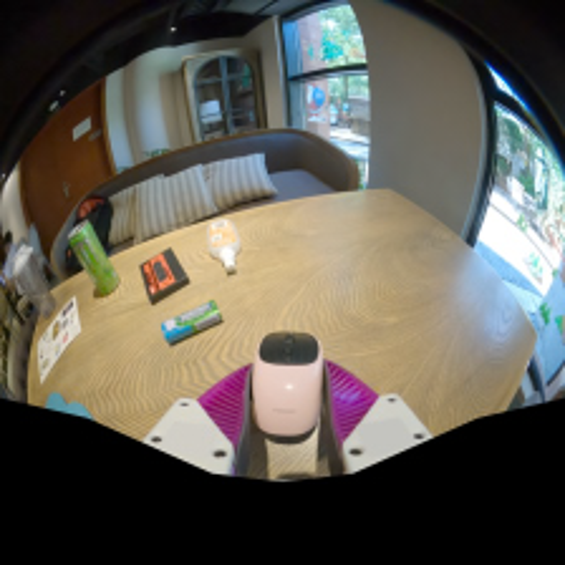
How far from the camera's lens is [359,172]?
3.104 feet

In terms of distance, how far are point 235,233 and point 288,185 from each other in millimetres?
816

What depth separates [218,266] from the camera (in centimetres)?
37.3

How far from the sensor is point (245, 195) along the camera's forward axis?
1000 millimetres

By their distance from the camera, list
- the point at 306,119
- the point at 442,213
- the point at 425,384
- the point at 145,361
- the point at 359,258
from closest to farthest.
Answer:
the point at 425,384 < the point at 145,361 < the point at 359,258 < the point at 442,213 < the point at 306,119

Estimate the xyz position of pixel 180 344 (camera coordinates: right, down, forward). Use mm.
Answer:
(-137, 83, 264)

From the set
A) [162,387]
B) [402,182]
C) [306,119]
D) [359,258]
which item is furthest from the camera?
[306,119]

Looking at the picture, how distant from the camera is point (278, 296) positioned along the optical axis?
31.4cm

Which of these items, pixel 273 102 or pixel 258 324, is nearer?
pixel 258 324

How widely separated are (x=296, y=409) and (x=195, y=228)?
18.37 inches

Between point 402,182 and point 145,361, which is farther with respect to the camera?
point 402,182

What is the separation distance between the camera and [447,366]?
20.5cm

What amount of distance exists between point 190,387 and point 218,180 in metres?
1.083

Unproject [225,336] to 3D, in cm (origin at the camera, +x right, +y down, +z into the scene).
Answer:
(-7.3, 7.0, 27.1)

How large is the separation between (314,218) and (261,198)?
63.6 centimetres

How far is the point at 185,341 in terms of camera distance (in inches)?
10.47

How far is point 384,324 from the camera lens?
0.266 meters

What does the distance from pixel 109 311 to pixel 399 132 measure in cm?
124.8

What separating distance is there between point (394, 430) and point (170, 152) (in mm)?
1576

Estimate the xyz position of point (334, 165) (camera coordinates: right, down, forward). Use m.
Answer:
(0.270, -0.616, 1.027)

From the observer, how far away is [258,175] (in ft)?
3.455

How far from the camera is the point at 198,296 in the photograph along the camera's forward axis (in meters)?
0.324

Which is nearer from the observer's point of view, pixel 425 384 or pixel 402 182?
pixel 425 384
